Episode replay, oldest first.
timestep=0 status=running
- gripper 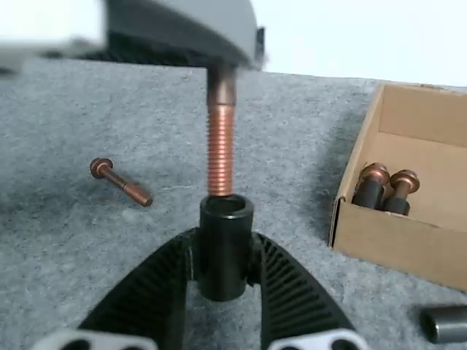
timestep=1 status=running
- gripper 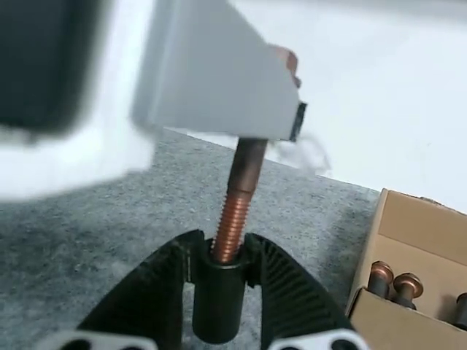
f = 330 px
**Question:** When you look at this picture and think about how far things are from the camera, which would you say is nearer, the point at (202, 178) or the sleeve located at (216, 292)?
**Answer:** the sleeve located at (216, 292)

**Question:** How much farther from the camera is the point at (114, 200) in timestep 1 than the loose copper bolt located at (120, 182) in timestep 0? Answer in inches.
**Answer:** 2.4 inches

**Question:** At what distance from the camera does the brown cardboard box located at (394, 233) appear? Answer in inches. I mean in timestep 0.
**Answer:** 7.3 inches

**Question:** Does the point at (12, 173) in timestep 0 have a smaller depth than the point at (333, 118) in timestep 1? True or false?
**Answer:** true

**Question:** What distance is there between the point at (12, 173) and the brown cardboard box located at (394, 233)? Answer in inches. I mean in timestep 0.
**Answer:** 12.6 inches

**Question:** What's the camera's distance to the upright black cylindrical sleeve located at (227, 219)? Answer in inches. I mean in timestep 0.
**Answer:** 4.2 inches

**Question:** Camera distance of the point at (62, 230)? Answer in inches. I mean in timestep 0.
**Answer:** 9.6 inches

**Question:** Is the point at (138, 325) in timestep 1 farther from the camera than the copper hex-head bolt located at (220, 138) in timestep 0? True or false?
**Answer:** false

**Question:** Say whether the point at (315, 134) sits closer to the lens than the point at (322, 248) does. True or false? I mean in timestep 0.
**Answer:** false

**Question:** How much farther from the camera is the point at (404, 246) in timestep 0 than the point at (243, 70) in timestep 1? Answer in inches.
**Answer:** 4.8 inches

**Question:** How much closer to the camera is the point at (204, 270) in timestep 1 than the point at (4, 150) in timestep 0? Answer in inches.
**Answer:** 8.8 inches

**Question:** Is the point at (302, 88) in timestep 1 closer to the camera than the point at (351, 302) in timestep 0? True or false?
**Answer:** false

